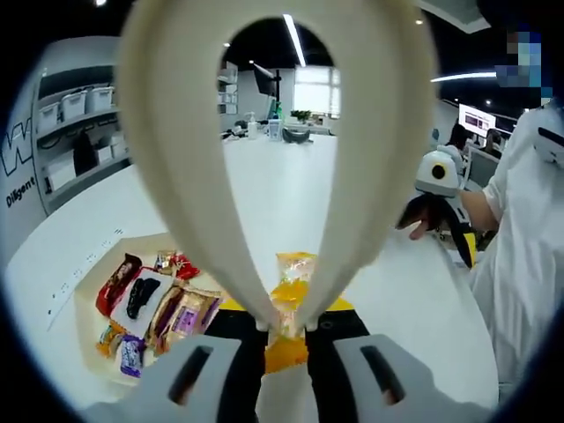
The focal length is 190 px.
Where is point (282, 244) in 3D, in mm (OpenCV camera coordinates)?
(-5, 47, 255)

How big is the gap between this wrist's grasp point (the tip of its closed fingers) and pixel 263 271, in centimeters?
9.0

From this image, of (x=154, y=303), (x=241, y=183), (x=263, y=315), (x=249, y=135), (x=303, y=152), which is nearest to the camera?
(x=263, y=315)

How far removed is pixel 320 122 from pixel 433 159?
11.239 ft

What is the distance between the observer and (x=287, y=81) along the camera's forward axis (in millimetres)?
3950

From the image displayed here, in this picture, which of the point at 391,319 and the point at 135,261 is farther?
the point at 135,261

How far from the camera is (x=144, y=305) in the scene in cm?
11.7

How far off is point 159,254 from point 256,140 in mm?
1051

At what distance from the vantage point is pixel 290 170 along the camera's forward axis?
1.813ft

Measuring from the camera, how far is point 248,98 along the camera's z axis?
148.97 inches

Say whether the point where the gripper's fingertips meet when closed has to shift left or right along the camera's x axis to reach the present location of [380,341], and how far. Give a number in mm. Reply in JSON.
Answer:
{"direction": "right", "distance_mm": 37}

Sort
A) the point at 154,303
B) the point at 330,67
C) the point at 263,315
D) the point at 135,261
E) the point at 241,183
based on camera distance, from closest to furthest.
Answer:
the point at 263,315 → the point at 154,303 → the point at 135,261 → the point at 241,183 → the point at 330,67

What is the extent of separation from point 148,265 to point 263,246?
158 millimetres

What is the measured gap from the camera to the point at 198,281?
0.17 metres

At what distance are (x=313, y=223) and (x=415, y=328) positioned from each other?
0.22 m

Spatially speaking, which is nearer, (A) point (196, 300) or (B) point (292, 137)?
(A) point (196, 300)

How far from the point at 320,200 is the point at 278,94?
6.213 ft

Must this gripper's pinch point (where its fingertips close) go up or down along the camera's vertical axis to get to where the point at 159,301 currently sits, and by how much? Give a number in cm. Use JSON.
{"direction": "down", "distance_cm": 3.4}

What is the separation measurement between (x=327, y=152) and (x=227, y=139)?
27.01 inches

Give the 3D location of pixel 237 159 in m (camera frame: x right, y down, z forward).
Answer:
(-0.187, -0.197, 0.680)

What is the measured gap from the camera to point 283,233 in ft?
0.91

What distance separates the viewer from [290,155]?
74.7cm

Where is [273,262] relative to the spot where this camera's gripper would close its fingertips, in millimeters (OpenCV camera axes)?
(-13, 14, 100)

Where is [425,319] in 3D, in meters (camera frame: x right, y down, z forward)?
(0.154, 0.121, 0.135)

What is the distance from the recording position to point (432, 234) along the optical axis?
0.28m

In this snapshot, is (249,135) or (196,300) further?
(249,135)

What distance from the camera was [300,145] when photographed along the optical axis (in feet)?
3.16
